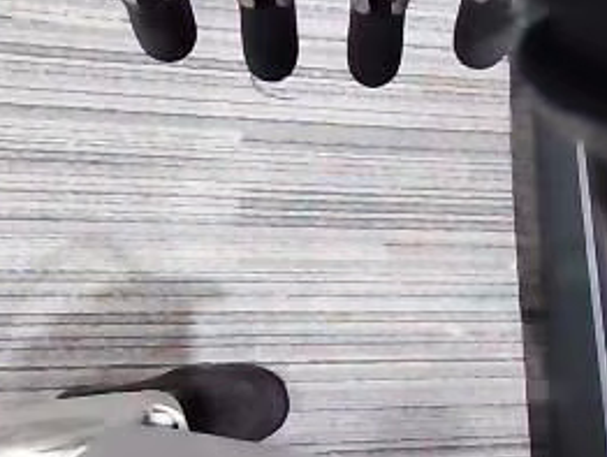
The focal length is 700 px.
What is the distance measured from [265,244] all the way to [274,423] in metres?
0.149

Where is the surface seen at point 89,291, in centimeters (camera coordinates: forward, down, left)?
(57.9, 5.0, 17.1)

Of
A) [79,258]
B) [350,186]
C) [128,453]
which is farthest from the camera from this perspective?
[350,186]

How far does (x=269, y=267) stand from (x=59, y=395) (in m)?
0.193

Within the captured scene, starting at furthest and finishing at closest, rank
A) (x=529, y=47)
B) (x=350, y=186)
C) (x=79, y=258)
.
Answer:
1. (x=350, y=186)
2. (x=79, y=258)
3. (x=529, y=47)

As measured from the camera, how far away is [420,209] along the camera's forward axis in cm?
63.9

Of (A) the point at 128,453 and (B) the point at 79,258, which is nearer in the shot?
(A) the point at 128,453

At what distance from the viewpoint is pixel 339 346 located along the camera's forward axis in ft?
1.968

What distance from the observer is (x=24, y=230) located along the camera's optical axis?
1.907ft

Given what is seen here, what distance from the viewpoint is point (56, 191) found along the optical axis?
0.592 meters

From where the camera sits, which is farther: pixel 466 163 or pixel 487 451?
pixel 466 163

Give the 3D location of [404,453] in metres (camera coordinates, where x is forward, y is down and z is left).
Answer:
(0.587, 0.189, -0.086)

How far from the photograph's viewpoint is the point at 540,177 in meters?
0.658

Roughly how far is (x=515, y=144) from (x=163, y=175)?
13.05 inches

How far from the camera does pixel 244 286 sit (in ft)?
1.966

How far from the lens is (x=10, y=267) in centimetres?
57.3

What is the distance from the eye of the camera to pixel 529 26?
0.240 ft

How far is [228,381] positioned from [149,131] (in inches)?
8.80

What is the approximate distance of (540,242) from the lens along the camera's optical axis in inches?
25.52

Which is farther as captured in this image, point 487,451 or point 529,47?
point 487,451

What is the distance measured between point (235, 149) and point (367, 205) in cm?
12.7

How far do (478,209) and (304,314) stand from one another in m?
0.191

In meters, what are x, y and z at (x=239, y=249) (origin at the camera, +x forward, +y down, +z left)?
(0.606, 0.018, 0.053)
